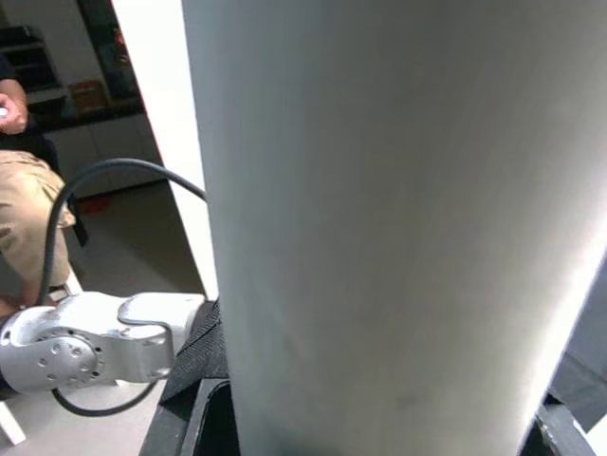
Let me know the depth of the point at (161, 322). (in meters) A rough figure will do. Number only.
0.25

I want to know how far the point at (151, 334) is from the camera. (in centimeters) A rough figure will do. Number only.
25

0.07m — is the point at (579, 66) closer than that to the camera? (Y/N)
Y

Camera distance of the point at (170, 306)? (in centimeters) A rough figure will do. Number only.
26

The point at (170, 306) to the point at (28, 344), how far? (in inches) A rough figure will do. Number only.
4

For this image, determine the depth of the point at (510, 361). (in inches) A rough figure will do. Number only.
2

